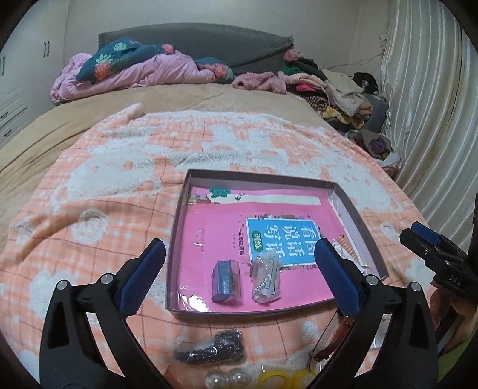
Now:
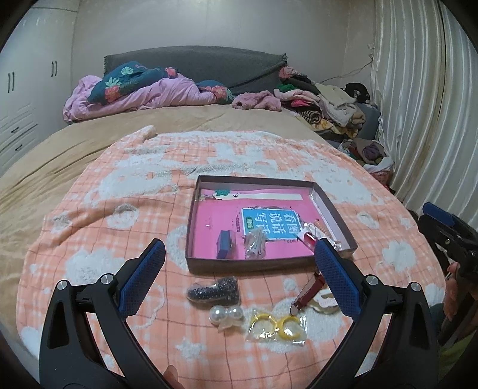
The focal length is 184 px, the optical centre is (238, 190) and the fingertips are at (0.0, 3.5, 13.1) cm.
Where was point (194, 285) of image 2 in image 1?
[181, 337]
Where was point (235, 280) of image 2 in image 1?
[238, 336]
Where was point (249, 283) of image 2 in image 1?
[257, 333]
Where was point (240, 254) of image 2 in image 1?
[245, 292]
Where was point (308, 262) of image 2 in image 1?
[332, 300]
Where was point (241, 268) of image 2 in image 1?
[246, 316]
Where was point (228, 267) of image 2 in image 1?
[228, 317]
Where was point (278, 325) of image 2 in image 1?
[293, 382]
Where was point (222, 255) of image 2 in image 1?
[220, 298]
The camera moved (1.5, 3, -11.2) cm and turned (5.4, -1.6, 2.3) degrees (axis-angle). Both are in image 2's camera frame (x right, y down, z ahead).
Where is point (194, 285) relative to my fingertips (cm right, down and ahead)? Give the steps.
Same point in image 1: (181, 337)
Lens distortion: too large to triangulate
Depth ~ 22.1 cm
Right of the camera ~ -6.0 cm
Down from the camera ~ 12.8 cm
From the fingertips = (right, down, depth) - fingertips = (-6.0, 12.8, 22.1) - (0.0, 3.5, 13.1) = (-6.0, 9.3, 9.0) cm
Between the fingers? no
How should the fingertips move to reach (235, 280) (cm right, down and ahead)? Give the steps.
Same point in image 1: (238, 336)
Lens distortion: too large to triangulate
Depth ~ 23.9 cm
Right of the camera ~ -0.4 cm
Down from the camera ~ 12.8 cm
From the fingertips = (right, down, depth) - fingertips = (-0.4, 12.8, 23.9) - (0.0, 3.5, 13.1) = (-0.4, 9.3, 10.8) cm
Between the fingers? no
